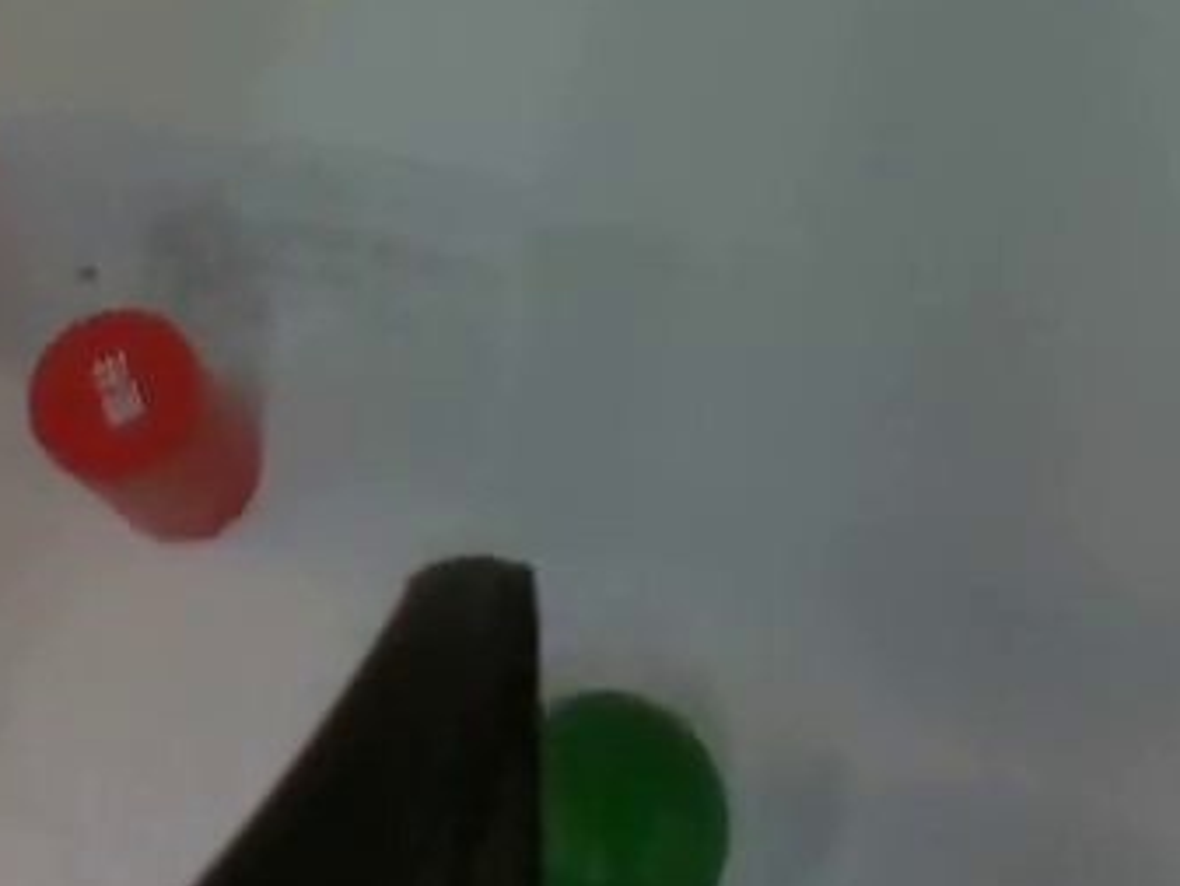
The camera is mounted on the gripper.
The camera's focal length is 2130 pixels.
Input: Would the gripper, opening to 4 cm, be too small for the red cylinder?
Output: No.
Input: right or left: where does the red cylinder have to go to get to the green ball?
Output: Right.
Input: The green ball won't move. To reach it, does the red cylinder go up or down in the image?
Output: Down.
